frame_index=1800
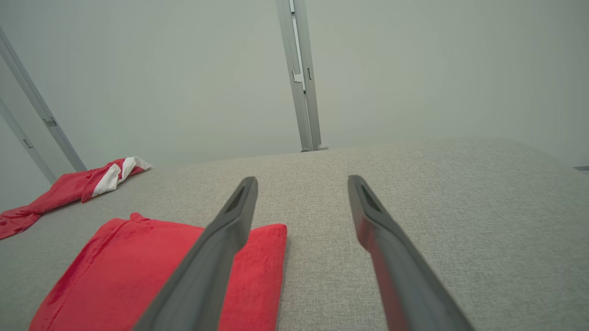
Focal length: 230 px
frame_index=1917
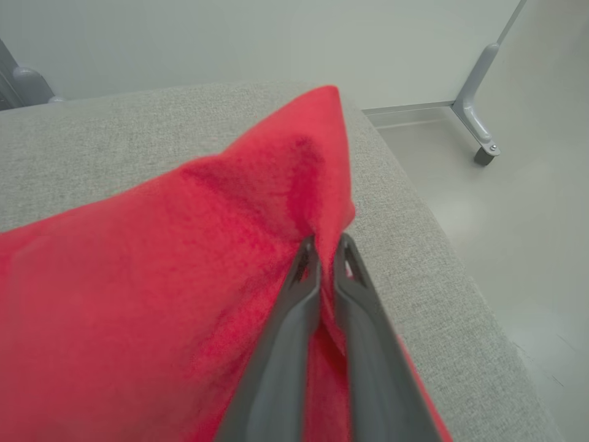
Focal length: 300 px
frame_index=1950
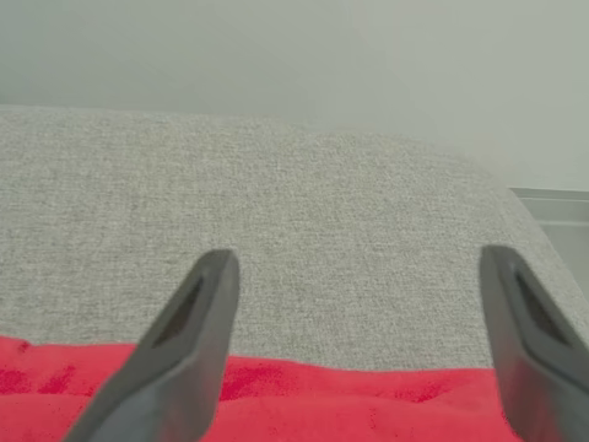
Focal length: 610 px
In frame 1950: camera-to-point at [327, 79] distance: 66.5 centimetres.
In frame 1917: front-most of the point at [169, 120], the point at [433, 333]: The point at [433, 333].
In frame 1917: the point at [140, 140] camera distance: 25.1 centimetres.
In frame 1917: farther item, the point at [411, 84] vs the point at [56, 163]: The point at [411, 84].
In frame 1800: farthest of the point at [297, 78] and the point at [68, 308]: The point at [297, 78].
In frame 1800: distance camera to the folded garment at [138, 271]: 20.4 centimetres.
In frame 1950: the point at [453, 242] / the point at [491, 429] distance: 13.1 centimetres.
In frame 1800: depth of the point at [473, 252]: 21.8 centimetres.
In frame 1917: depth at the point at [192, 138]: 26.0 centimetres.
